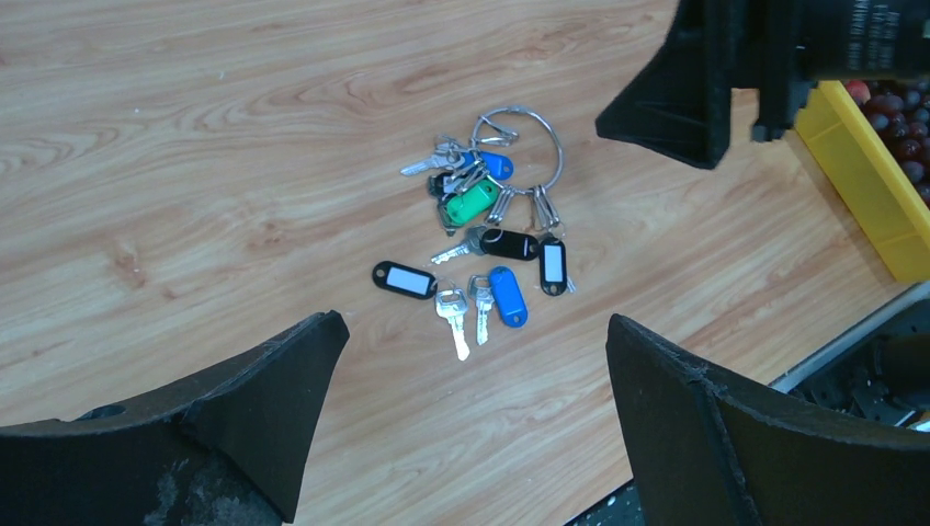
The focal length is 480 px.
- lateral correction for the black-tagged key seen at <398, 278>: Left
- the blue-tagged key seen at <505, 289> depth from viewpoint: 363 millimetres
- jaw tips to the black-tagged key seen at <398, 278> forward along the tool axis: 131 millimetres
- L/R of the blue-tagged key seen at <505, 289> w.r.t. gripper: Right
